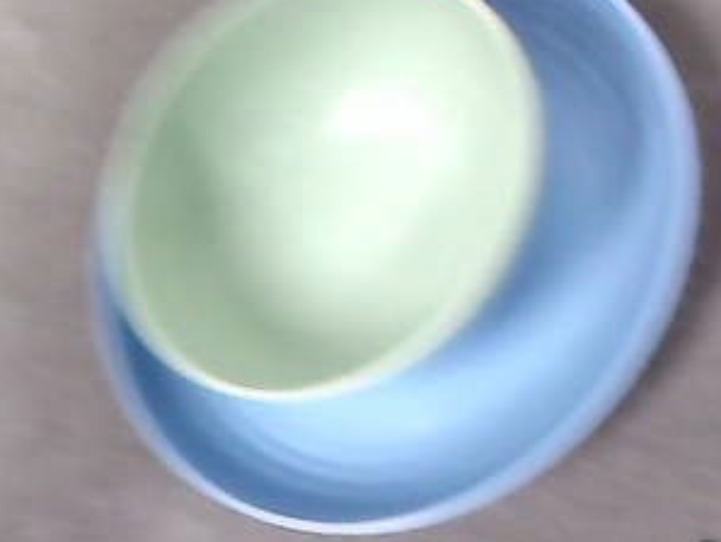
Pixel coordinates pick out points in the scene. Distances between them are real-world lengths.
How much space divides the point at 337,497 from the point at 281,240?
9.2cm

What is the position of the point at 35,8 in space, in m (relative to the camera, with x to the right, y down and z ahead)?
(-0.138, -0.111, 0.460)

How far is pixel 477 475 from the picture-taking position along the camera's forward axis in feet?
1.04

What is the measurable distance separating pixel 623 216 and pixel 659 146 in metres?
0.02

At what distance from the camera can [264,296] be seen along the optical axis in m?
0.36

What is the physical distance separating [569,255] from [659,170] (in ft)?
0.12

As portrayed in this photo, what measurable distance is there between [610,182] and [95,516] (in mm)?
210

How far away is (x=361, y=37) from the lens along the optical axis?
0.36 m

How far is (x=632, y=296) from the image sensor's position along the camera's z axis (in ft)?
1.05

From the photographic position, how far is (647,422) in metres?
0.32

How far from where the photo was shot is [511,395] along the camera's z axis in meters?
0.33

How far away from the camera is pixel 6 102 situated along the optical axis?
452 mm

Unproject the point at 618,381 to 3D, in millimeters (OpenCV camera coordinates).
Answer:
(71, 31, 308)

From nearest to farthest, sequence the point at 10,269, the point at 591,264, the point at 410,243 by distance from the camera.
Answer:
1. the point at 591,264
2. the point at 410,243
3. the point at 10,269

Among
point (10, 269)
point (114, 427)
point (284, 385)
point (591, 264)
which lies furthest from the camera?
point (10, 269)

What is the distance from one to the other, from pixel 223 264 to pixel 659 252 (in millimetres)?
137

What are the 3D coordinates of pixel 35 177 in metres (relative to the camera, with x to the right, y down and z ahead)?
(-0.131, -0.038, 0.434)

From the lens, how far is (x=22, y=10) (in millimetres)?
462

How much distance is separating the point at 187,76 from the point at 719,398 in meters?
0.19

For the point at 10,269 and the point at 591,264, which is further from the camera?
the point at 10,269

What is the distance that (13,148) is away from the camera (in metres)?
0.44

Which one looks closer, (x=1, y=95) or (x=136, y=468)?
(x=136, y=468)

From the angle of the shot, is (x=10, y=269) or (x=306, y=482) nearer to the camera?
(x=306, y=482)
